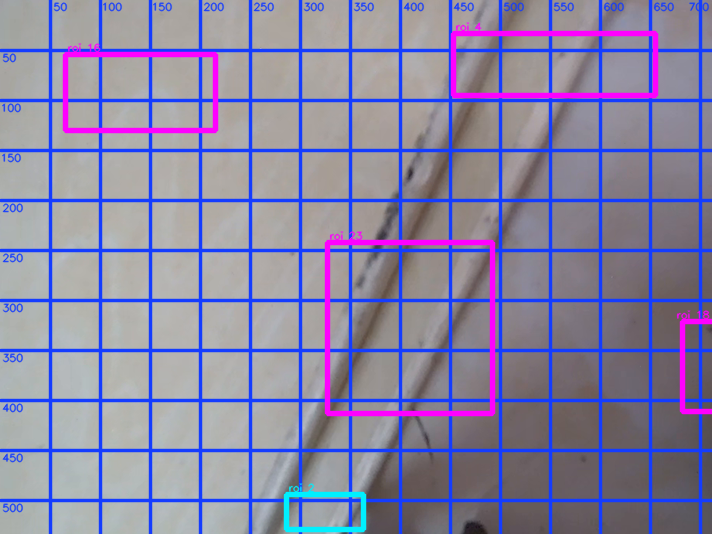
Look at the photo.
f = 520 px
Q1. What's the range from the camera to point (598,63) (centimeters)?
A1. about 8.3 cm

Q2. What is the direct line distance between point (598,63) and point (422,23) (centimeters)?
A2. about 3.0 cm

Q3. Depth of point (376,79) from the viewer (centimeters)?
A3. about 9.0 cm

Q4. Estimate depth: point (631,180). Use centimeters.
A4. about 8.3 cm

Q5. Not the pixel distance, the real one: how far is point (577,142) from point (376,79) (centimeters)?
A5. about 3.5 cm

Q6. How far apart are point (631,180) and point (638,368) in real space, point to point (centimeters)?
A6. about 3.0 cm

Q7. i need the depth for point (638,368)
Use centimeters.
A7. about 8.4 cm

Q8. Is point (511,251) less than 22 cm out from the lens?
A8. yep

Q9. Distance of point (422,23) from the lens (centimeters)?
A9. about 8.8 cm

